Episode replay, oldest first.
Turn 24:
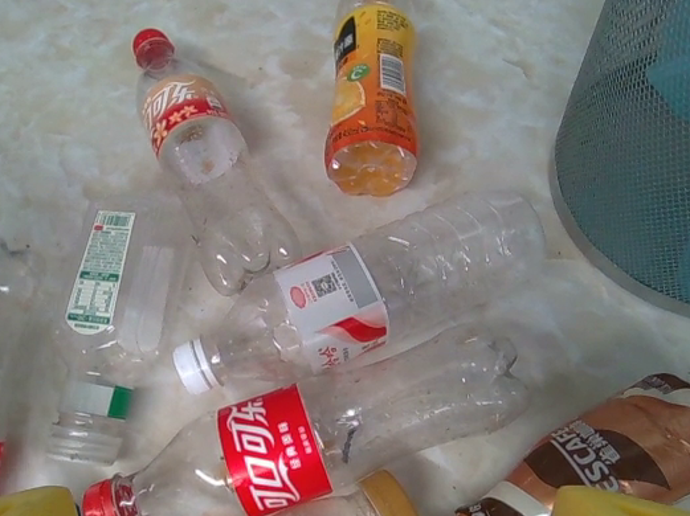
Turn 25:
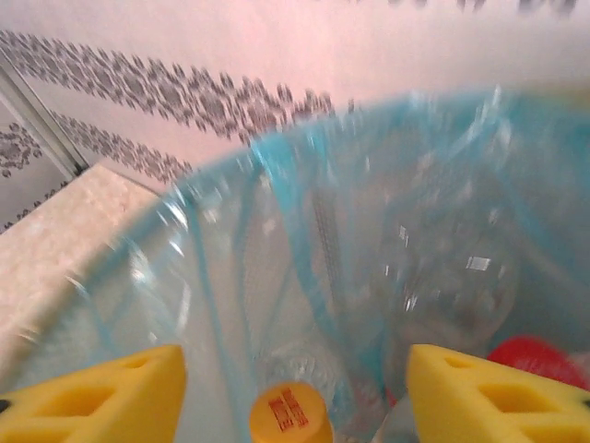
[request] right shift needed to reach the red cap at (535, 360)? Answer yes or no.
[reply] Yes.
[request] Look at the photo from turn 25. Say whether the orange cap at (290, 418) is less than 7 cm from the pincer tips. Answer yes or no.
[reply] Yes.
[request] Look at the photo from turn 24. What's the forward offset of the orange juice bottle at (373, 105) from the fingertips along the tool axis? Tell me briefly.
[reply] 29.5 cm from the fingertips.
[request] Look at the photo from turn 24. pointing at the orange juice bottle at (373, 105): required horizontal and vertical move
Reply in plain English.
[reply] Needs 4.1 cm to the right and 4.9 cm up to point at the orange juice bottle at (373, 105).
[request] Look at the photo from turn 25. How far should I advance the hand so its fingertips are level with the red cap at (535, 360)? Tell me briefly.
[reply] Roughly 2.1 cm.
